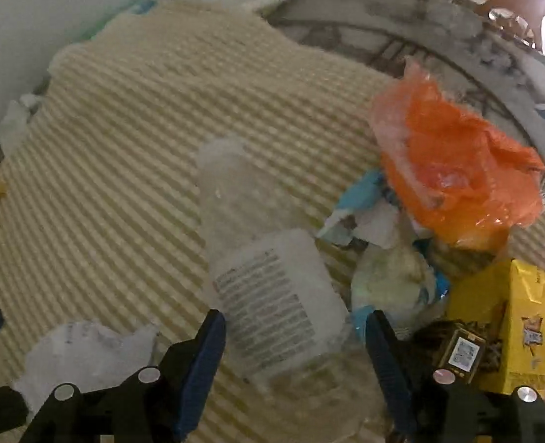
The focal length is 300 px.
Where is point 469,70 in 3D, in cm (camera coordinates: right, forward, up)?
(21.4, 25.4, 17.4)

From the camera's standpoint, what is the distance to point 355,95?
228 millimetres

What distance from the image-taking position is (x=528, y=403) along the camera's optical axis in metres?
0.047

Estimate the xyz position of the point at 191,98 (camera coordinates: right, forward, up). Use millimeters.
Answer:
(-65, 223, 98)

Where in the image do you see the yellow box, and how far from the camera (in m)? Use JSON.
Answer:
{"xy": [512, 320], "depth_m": 0.091}

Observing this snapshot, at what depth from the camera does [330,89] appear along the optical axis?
233 mm

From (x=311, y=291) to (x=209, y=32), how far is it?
0.270 m

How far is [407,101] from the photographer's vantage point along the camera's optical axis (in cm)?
12.9

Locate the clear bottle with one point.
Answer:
(273,300)

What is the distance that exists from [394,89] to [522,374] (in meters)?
0.147

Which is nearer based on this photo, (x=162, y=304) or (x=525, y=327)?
(x=525, y=327)

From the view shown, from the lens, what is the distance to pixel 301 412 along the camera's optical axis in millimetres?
134

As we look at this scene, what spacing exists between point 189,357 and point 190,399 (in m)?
0.015

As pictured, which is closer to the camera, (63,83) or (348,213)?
(348,213)

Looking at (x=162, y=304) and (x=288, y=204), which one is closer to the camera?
(x=162, y=304)

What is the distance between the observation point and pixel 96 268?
0.178m

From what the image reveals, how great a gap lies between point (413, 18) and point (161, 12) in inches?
12.59

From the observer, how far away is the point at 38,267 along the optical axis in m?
0.182

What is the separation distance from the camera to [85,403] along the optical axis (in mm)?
62
